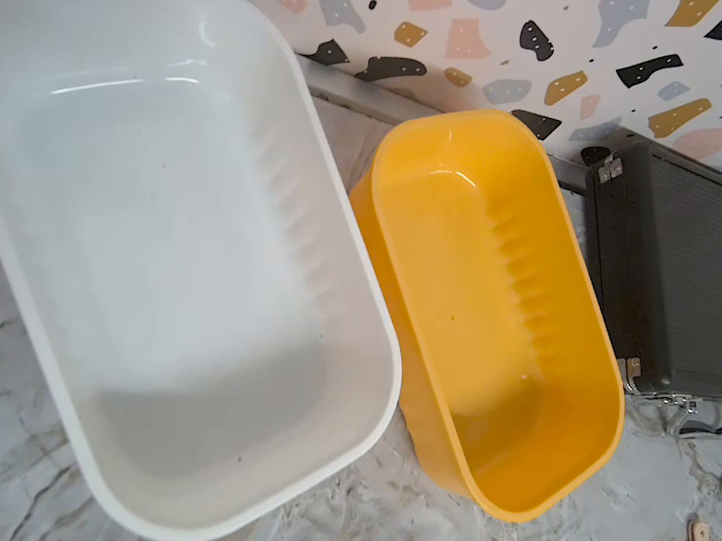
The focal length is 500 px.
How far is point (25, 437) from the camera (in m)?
0.247
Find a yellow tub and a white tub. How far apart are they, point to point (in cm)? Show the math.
Yellow tub: pixel (514, 410), depth ≈ 39.5 cm
White tub: pixel (134, 123), depth ≈ 29.0 cm
Gap across the image ≈ 30.8 cm
Depth gap = 39.5 − 29.0 = 10.5 cm
Distance = √(gap across the image² + depth gap²) = √(30.8² + 10.5²) = 32.5 cm
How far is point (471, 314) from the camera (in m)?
0.388
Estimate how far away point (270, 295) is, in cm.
31.4
